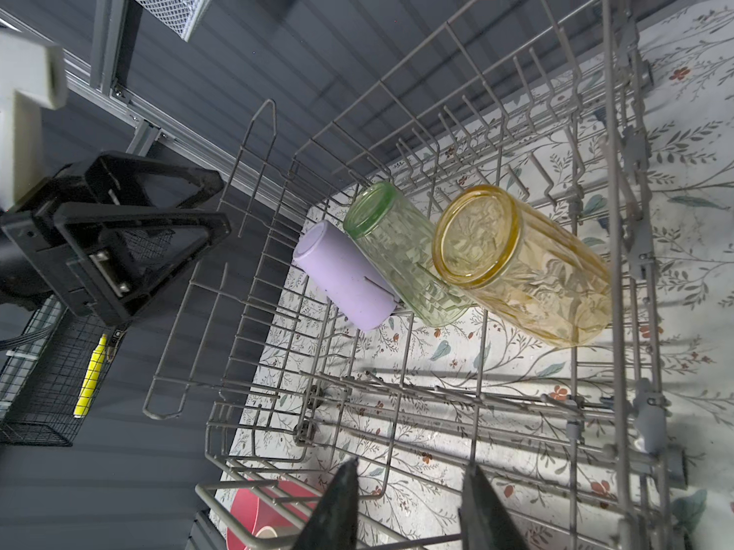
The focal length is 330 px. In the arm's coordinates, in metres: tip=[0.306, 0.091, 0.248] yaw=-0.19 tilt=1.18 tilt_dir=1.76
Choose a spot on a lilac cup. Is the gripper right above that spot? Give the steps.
Lilac cup: at (329, 256)
Going straight down, the gripper lands at: (414, 481)
Gap right in the image ~ -0.205 m
Gap up in the image ~ 0.227 m
Image right, in the arm's axes = (cos(yaw), sin(yaw)) = (cos(-0.19), sin(-0.19)) = (0.982, -0.189)
Image up, in the arm's axes = (-sin(yaw), cos(yaw)) = (0.189, 0.982)
Move = gap right * image right + gap up * image up = -0.205 * (0.982, -0.189) + 0.227 * (0.189, 0.982) = (-0.158, 0.262) m
Target = tip + move = (0.306, 0.091) + (-0.158, 0.262) = (0.148, 0.353) m
Distance to move = sqrt((-0.158)**2 + 0.262**2) = 0.306 m
Lined up (within 0.02 m)? 0.306 >= 0.02, so no
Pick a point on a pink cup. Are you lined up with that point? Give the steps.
Pink cup: at (263, 517)
Going straight down, the gripper lands at: (414, 481)
Gap right in the image ~ -0.369 m
Gap up in the image ~ -0.010 m
Image right, in the arm's axes = (cos(yaw), sin(yaw)) = (cos(-0.19), sin(-0.19)) = (0.982, -0.189)
Image up, in the arm's axes = (-sin(yaw), cos(yaw)) = (0.189, 0.982)
Move = gap right * image right + gap up * image up = -0.369 * (0.982, -0.189) + (-0.010) * (0.189, 0.982) = (-0.364, 0.060) m
Target = tip + move = (0.306, 0.091) + (-0.364, 0.060) = (-0.058, 0.151) m
Distance to move = sqrt((-0.364)**2 + 0.060**2) = 0.369 m
Lined up (within 0.02 m)? 0.369 >= 0.02, so no
